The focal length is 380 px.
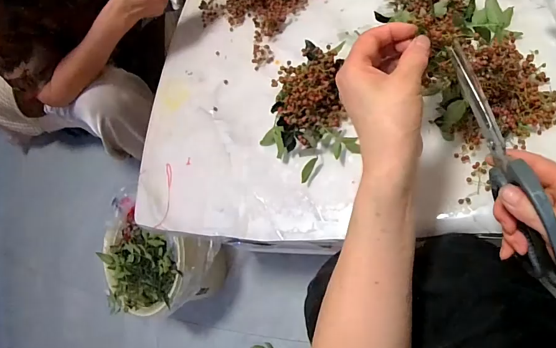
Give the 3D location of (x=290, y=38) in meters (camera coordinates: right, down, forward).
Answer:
(0.010, -0.200, 0.554)

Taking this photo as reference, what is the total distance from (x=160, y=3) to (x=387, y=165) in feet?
1.472

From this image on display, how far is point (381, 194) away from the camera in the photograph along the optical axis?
27.3 cm

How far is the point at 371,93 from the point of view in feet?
0.907

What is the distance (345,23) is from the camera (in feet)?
1.717

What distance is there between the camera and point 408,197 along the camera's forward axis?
0.935 ft

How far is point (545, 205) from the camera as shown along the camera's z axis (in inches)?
8.55

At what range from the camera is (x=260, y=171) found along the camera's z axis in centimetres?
51.1

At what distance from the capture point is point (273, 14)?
55.7 cm

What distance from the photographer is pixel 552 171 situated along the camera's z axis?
0.237 meters

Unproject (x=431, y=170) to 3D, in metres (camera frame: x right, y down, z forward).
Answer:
(0.177, -0.003, 0.419)

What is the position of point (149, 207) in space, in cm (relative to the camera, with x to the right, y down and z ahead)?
(-20.4, 5.2, 57.1)

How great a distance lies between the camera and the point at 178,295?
762 millimetres
